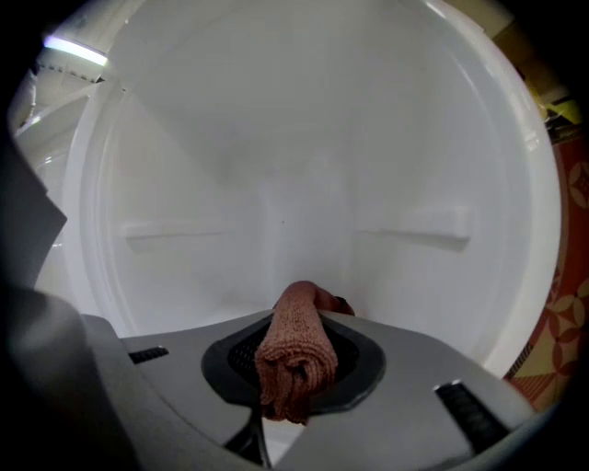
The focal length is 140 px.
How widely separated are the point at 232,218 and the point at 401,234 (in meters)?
0.236

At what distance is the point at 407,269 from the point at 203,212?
287 millimetres

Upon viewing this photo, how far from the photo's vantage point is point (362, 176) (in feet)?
0.523

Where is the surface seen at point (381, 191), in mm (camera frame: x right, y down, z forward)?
(109, -56, 156)

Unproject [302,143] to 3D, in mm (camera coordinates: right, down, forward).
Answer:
(10, -128, 174)

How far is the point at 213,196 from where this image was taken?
18.1cm

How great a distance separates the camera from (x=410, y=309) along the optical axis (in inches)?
5.95

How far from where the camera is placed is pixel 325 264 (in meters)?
0.185

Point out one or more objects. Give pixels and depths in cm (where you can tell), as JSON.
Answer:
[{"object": "white back wall", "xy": [275, 184], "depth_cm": 18.8}, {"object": "rolled reddish-brown cloth", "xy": [294, 346]}]

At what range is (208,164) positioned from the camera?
167mm

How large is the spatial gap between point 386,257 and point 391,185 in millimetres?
93

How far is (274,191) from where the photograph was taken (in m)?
0.190

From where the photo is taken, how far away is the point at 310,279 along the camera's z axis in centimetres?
19.1

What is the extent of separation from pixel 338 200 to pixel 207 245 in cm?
18.9

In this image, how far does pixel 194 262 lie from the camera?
15.8 cm
